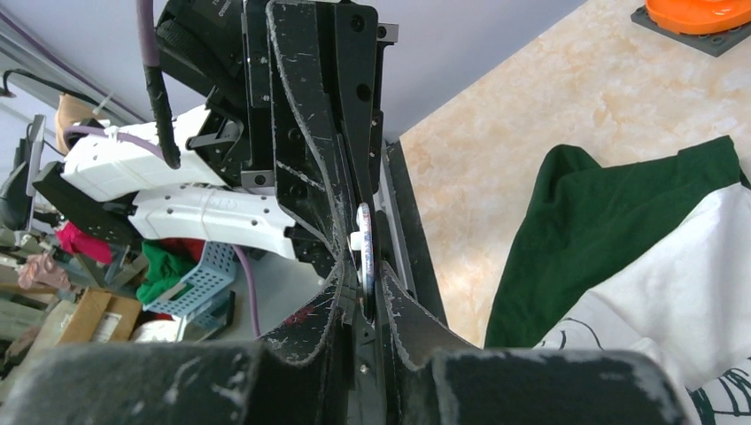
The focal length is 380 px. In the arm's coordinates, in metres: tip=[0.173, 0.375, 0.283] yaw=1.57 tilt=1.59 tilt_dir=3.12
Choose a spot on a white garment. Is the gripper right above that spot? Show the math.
White garment: at (669, 310)
Where the gripper would land: (569, 416)
Offset right in the picture ≈ 0.099 m
Offset up in the picture ≈ 0.053 m
Picture right, in the arm's axes = (cos(yaw), sin(yaw)) = (cos(1.57), sin(1.57)) = (0.001, 1.000)
Picture up, in the arm's axes = (-sin(yaw), cos(yaw)) = (-1.000, 0.001)
Move = offset right * picture right + offset up * picture up = 0.099 * (0.001, 1.000) + 0.053 * (-1.000, 0.001) = (-0.053, 0.099) m
Goal = tip + move = (0.173, 0.375) + (-0.053, 0.099) = (0.120, 0.474) m
Length of the move = sqrt((-0.053)^2 + 0.099^2) = 0.112 m
Lined up (within 0.02 m)? 0.112 >= 0.02, so no
